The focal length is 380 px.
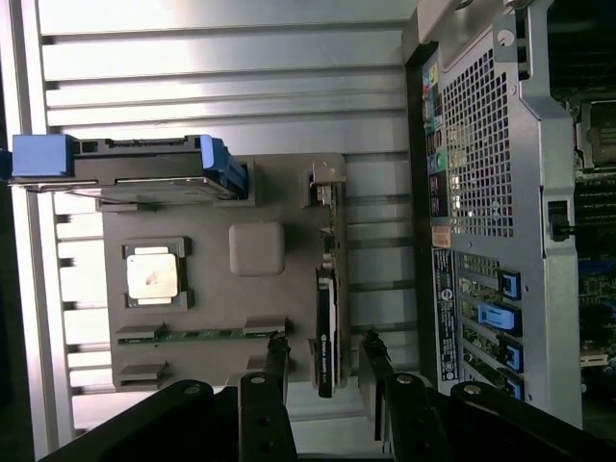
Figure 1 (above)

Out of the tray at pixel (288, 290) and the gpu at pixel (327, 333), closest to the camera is the gpu.
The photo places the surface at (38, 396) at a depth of 34.9 centimetres.
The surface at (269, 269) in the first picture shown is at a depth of 20.3 centimetres.
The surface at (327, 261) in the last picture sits 27.4 centimetres from the camera.
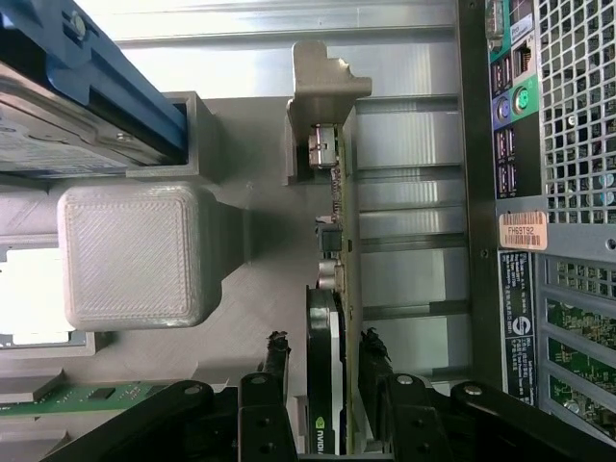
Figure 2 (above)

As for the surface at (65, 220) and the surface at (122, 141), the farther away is the surface at (122, 141).
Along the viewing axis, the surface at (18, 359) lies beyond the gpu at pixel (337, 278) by 6.6 centimetres.
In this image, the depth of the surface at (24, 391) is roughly 18.7 centimetres.
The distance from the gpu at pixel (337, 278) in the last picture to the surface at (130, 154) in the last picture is 9.4 centimetres.
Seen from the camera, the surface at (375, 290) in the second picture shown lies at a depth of 22.1 centimetres.
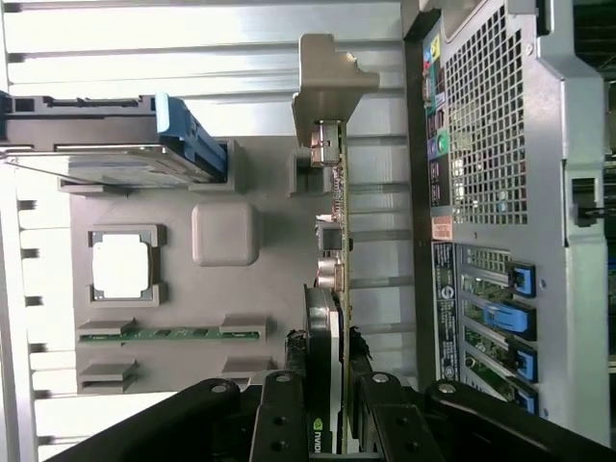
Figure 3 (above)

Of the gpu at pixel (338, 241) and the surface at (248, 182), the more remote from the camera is the surface at (248, 182).
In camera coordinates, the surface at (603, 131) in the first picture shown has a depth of 33.1 centimetres.
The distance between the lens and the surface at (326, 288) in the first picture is 27.0 centimetres.
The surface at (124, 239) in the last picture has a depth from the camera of 29.3 centimetres.
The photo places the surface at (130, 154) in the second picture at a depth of 14.8 centimetres.
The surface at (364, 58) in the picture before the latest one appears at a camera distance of 21.6 centimetres.
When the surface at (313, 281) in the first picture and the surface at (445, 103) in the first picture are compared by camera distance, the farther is the surface at (313, 281) in the first picture.
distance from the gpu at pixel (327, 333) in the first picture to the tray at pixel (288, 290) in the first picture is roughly 8.3 centimetres
